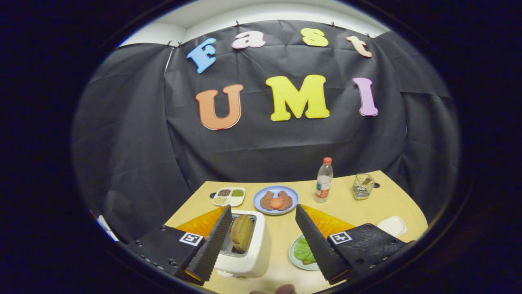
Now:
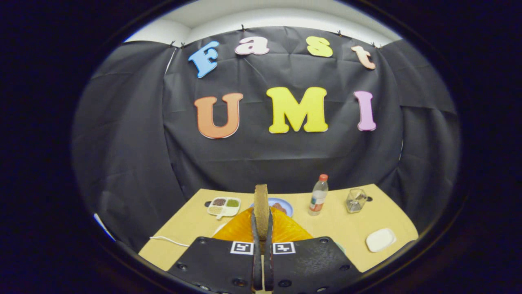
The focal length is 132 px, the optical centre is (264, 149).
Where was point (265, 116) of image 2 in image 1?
[266, 104]
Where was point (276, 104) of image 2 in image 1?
[276, 92]
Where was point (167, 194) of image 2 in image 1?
[173, 189]
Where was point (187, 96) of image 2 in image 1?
[188, 92]
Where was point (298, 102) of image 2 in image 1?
[298, 89]
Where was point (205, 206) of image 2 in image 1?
[210, 197]
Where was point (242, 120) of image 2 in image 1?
[243, 110]
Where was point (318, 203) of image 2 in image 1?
[323, 189]
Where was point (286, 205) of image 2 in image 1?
[292, 193]
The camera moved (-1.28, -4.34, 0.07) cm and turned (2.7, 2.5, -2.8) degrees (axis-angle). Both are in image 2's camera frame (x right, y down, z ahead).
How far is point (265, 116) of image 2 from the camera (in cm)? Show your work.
In image 1: (266, 104)
Lens distortion: too large to triangulate
Depth ~ 77.0 cm
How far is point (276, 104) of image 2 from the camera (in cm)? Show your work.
In image 1: (276, 92)
Lens distortion: too large to triangulate
Depth ~ 74.5 cm
